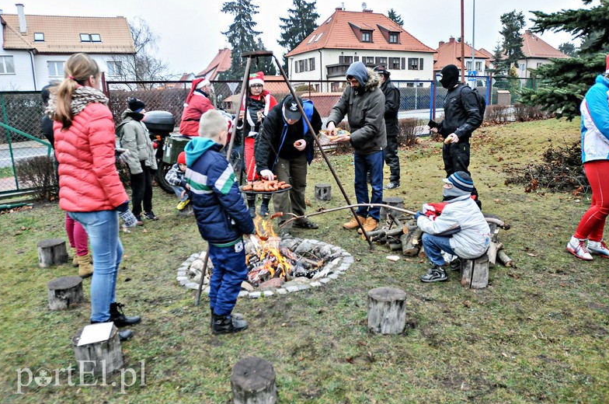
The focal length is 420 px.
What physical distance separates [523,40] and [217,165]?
228 feet

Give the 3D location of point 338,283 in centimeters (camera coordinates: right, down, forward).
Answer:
(34, 82, 425)

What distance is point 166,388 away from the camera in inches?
108

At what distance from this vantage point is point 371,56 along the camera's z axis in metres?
43.0

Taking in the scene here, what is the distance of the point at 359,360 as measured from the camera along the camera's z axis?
9.83 feet

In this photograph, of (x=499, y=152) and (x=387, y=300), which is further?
(x=499, y=152)

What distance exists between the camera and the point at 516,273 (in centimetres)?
434

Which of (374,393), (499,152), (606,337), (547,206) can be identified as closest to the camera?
(374,393)

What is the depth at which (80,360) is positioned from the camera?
285cm

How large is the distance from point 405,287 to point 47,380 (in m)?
3.04

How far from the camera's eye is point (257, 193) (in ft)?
14.0

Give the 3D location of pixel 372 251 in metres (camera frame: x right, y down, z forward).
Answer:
(0.83, 0.60, 5.13)

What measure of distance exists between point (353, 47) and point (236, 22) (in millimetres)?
13518

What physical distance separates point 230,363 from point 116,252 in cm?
121

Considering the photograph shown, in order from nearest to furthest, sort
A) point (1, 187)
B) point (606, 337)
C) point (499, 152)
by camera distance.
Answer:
point (606, 337)
point (1, 187)
point (499, 152)

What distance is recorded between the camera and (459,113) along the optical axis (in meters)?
5.57

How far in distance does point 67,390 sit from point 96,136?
5.54 feet

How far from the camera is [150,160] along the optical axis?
6398 millimetres

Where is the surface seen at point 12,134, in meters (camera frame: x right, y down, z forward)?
(-7.11, -1.65, 10.28)

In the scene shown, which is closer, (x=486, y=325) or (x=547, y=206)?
(x=486, y=325)

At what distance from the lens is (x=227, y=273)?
10.7 feet

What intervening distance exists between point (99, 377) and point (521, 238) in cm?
488
